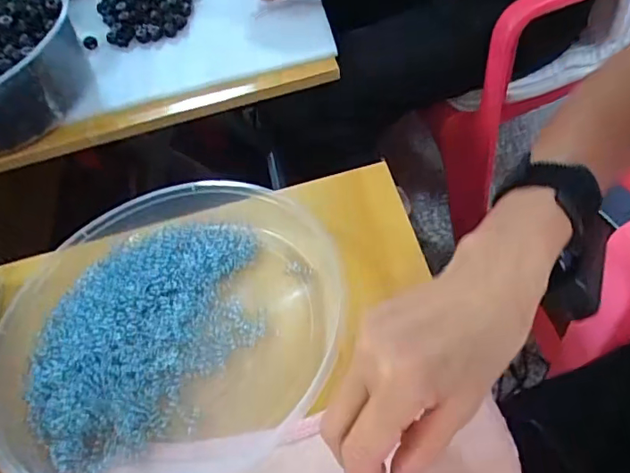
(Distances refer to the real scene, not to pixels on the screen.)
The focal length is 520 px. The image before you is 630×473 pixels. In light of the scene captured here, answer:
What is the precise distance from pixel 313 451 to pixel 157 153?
0.68 meters

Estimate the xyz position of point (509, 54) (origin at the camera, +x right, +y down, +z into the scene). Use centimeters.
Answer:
(24.0, -22.4, 63.0)

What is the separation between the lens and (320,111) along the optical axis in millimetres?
668

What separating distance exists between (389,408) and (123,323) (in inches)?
8.43

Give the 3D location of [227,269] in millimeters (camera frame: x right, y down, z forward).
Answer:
(-65, 24, 400)

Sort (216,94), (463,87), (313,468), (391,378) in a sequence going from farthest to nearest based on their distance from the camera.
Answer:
(463,87)
(216,94)
(313,468)
(391,378)

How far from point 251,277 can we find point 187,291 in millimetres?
46

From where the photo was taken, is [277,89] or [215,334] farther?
[277,89]

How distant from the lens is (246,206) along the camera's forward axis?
0.41 metres

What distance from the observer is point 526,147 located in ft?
3.62

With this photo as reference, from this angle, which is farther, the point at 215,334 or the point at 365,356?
the point at 215,334

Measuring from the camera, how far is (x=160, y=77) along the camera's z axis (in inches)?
25.93

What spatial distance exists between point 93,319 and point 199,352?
81 mm

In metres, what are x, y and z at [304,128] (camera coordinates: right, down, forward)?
(-0.012, -0.147, 0.711)

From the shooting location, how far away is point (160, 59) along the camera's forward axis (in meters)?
0.67

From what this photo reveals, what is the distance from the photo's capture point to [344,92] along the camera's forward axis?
0.64 meters

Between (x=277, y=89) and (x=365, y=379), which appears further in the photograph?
(x=277, y=89)

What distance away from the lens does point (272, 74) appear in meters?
0.62

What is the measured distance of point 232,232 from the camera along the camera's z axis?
42.0 centimetres

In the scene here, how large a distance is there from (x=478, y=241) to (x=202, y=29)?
0.53 meters

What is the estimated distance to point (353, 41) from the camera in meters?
0.63

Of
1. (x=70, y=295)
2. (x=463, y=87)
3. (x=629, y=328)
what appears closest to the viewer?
(x=70, y=295)

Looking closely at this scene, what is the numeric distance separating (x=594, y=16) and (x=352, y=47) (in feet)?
1.14
